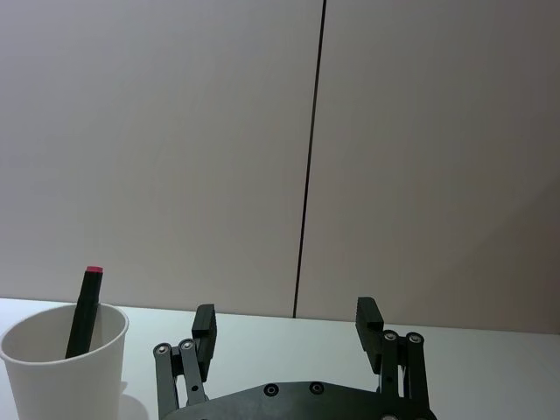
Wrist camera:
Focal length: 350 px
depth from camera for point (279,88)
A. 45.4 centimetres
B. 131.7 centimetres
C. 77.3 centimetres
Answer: A. 45.4 centimetres
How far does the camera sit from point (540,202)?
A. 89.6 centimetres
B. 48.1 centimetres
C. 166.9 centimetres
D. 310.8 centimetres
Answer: B. 48.1 centimetres
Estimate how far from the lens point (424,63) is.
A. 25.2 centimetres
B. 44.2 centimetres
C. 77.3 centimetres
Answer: B. 44.2 centimetres
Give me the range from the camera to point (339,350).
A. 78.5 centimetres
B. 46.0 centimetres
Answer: B. 46.0 centimetres
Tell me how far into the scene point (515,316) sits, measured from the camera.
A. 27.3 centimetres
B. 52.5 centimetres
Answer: B. 52.5 centimetres
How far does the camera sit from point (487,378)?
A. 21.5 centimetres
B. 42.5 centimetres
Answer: B. 42.5 centimetres
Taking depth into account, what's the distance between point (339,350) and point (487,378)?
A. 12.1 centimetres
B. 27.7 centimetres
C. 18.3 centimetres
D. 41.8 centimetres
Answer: C. 18.3 centimetres
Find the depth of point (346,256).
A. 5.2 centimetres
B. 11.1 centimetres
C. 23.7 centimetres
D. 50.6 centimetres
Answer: D. 50.6 centimetres
